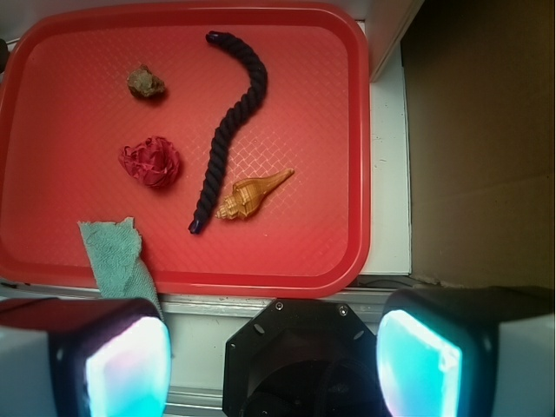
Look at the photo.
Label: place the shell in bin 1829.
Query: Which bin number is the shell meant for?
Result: Bin 1829
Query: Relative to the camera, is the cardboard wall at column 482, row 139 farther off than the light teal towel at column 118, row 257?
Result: No.
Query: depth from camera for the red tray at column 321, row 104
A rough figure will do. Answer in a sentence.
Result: The depth of the red tray at column 321, row 104 is 0.30 m.
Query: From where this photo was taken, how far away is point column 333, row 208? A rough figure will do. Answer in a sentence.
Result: The photo places point column 333, row 208 at a depth of 0.29 m.
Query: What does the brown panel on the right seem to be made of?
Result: Cardboard
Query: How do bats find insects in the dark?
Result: Many bats use echolocation, making calls and listening for the echoes.
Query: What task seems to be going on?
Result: Picking up or sorting small objects
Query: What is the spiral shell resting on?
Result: The spiral shell is on the red tray.
